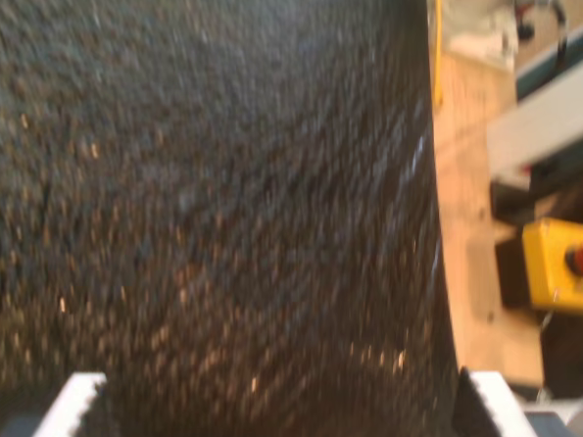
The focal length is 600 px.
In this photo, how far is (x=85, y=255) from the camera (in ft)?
1.00

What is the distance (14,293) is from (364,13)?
0.32 meters

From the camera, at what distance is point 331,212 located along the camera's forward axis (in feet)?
1.23

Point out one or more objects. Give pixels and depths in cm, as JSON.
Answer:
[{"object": "yellow emergency-stop box", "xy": [564, 267], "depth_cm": 49.8}]

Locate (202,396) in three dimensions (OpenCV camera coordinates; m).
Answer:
(-0.045, 0.089, 0.301)

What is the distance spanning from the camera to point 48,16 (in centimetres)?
35.1

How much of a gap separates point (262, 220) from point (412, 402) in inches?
5.45

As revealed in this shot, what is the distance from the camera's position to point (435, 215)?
1.384 ft

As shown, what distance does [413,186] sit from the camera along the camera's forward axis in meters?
0.42

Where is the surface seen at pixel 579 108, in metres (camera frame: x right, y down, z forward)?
(0.236, -0.090, 0.493)

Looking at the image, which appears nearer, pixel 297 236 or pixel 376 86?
pixel 297 236

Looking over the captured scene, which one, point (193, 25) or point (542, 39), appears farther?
point (542, 39)

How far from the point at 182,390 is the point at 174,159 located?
12.9cm

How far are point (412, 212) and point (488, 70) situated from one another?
27.7 cm

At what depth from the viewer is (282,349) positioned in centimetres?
32.3

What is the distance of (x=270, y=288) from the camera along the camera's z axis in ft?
1.10

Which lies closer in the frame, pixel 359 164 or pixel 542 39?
pixel 359 164

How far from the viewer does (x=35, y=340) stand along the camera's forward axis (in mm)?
283
